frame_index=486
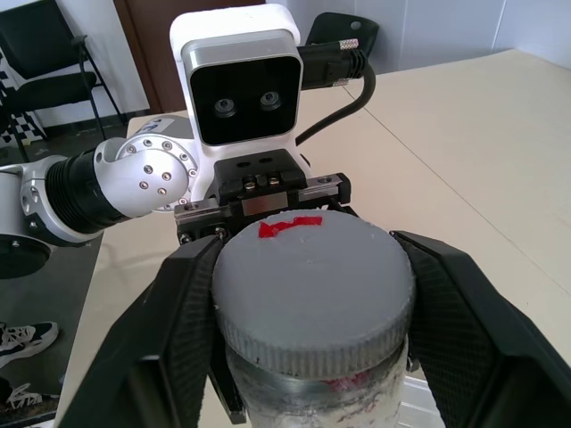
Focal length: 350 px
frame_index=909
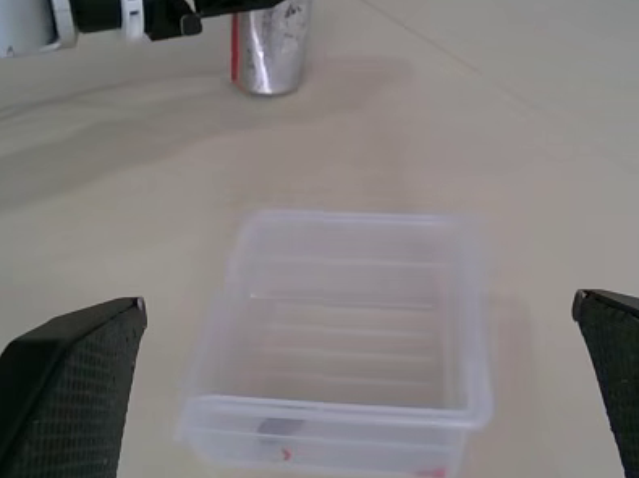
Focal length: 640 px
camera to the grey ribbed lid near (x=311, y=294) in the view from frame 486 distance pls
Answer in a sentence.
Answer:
It's 2.9 inches away.
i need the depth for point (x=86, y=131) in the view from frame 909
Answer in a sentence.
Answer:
I'd estimate 17.0 inches.
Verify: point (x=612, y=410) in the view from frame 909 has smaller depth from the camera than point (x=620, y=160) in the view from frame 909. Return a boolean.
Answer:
true
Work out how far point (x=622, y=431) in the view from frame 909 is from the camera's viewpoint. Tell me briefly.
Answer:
Roughly 3.5 inches.
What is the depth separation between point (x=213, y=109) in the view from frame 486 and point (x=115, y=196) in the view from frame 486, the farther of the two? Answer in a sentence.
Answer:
Depth difference is 3.7 inches.
